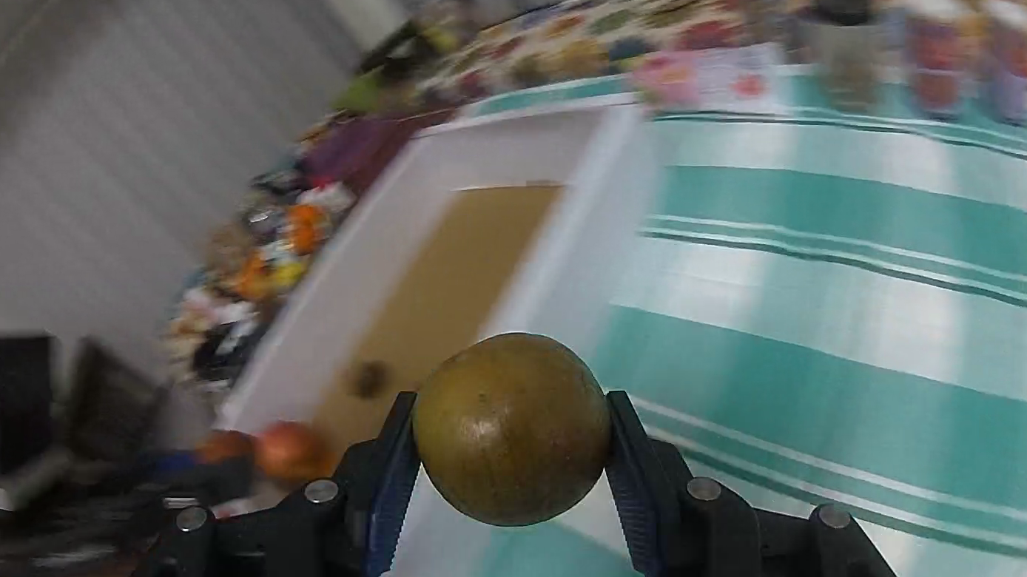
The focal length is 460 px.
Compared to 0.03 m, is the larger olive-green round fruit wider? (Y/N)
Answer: Y
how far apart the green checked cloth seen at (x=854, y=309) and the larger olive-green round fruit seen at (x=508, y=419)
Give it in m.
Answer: roughly 0.296 m
